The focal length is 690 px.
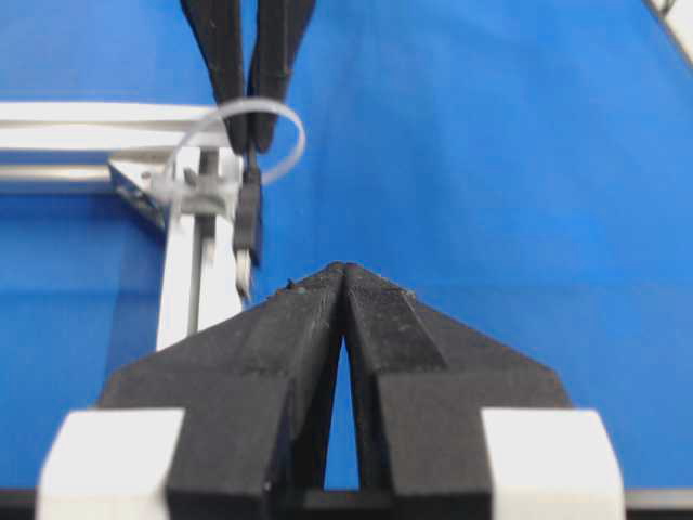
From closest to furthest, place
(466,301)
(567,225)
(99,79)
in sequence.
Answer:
(466,301) < (567,225) < (99,79)

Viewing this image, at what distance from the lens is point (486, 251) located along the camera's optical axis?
0.314 m

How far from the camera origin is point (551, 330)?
28.8 centimetres

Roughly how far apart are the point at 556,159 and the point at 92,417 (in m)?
0.332

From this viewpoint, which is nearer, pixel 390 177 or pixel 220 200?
pixel 220 200

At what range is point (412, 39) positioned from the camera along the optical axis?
1.391ft

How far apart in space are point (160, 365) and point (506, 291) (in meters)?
0.240

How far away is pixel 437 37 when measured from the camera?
1.406 ft

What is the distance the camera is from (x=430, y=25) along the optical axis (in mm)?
436

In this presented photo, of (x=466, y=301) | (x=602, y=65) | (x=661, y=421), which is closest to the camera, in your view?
(x=661, y=421)

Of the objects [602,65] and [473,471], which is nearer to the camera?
[473,471]

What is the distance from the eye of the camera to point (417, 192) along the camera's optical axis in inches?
13.23

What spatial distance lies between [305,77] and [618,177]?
177mm

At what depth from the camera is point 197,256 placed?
267 millimetres

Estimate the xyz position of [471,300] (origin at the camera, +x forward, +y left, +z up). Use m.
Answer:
(0.295, -0.059, -0.019)

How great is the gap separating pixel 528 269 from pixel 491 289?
0.077ft

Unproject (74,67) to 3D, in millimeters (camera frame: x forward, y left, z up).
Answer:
(377, 143, 103)

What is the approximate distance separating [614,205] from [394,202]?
112mm

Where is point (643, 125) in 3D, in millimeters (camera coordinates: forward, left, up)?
(389, -175, 74)

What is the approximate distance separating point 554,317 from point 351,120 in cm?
14.9

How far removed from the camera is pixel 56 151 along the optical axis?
0.293 m

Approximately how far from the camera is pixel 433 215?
0.327 metres
